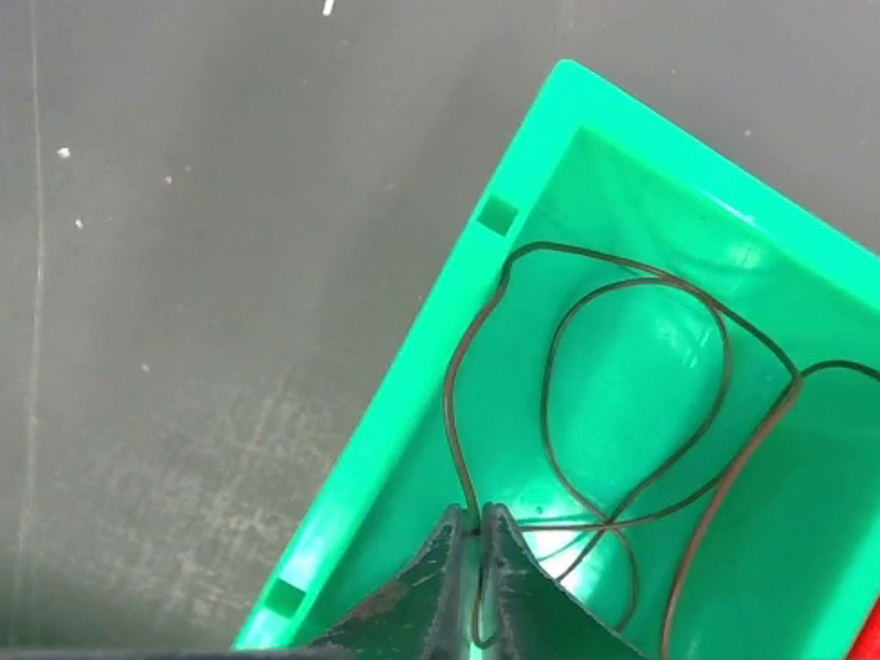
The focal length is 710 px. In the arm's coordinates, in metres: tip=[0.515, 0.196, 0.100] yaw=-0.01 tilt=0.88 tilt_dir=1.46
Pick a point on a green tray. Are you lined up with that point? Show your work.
Green tray: pixel (810, 532)
Where the gripper would land if it went straight down: (453, 490)
Error right in the picture ≈ 0.085 m
Error up in the picture ≈ -0.006 m
Picture right, in the arm's axes = (cos(yaw), sin(yaw)) = (cos(-0.01), sin(-0.01)) = (1.000, -0.010)
Picture up, in the arm's axes = (-sin(yaw), cos(yaw)) = (0.010, 1.000)
Move = error right · picture right + error up · picture up = 0.085 · (1.000, -0.010) + (-0.006) · (0.010, 1.000) = (0.085, -0.007) m
Goal = tip + move = (0.515, 0.196) + (0.085, -0.007) = (0.600, 0.189) m
Length of the move = √(0.085² + (-0.007)²) = 0.085 m
Lined up (within 0.02 m)? 0.085 ≥ 0.02, so no
